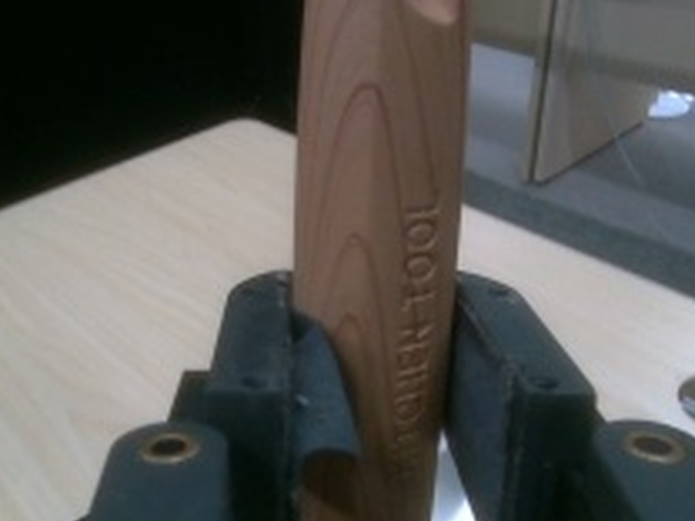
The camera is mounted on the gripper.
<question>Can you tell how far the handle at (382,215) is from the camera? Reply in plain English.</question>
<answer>Around 0.081 metres.</answer>
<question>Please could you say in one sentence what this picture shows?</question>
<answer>The picture shows a dark gripper holding an upright wooden piece with engraved letters above a pale tabletop.</answer>
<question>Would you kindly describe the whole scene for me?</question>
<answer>A dark gripper is holding an upright piece of brown wood with visible grain and lettering carved into it. Behind it is a pale, light wood-look tabletop, with a very dark area at the upper left. At the upper right there is a greyish area with an upright panel.</answer>
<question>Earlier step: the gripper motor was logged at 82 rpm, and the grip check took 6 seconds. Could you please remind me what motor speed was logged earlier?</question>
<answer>82 rpm</answer>
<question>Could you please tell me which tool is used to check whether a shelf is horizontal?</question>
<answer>A spirit level</answer>
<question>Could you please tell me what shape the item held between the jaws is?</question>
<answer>It is a long, straight bar shape with slightly rounded edges.</answer>
